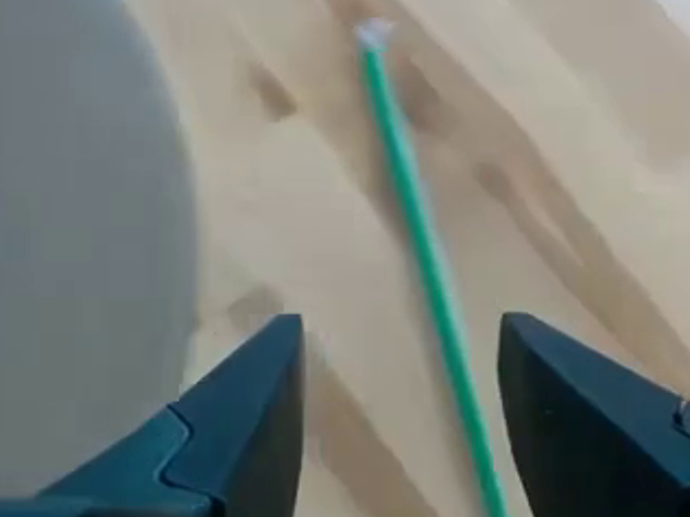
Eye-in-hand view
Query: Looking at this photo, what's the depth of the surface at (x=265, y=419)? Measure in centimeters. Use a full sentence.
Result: Looking through the camera, the surface at (x=265, y=419) is about 7.4 centimeters away.
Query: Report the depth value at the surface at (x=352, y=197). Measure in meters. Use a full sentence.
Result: The surface at (x=352, y=197) has a depth from the camera of 0.249 meters.
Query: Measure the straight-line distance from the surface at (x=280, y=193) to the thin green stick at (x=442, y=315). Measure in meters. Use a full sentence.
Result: The straight-line distance between the surface at (x=280, y=193) and the thin green stick at (x=442, y=315) is 0.070 meters.
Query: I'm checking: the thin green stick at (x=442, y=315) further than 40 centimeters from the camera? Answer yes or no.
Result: no
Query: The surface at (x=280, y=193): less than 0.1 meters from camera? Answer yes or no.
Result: no
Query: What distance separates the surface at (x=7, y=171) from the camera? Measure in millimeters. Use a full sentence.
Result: The z-distance from the camera to the surface at (x=7, y=171) is 252 millimeters.
